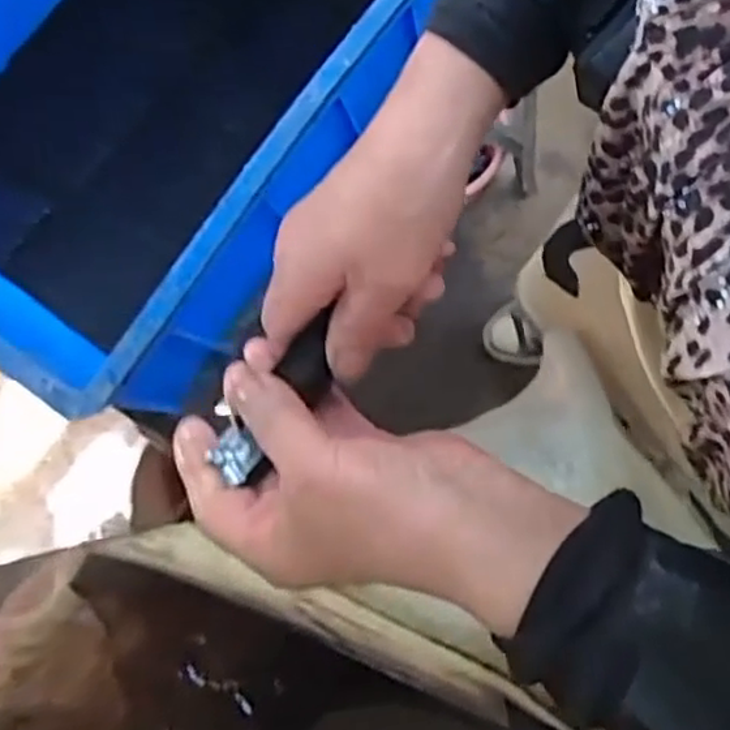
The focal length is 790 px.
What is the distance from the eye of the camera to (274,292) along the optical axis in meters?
0.337

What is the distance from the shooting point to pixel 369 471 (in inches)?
11.94

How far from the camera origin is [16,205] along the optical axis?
0.652m

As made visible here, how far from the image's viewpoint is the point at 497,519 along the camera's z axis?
0.962 feet

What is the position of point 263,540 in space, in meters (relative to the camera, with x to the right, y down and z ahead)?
(-0.034, 0.060, 0.330)

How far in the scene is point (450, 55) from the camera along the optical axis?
279 millimetres

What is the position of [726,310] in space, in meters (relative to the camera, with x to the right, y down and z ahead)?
(0.099, -0.016, 0.204)

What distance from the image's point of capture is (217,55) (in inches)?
24.52

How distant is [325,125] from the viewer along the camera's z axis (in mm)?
520

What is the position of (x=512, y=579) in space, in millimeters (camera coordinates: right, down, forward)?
(53, 67, 283)

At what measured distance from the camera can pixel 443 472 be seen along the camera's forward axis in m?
0.305

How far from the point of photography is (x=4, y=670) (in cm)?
39.4
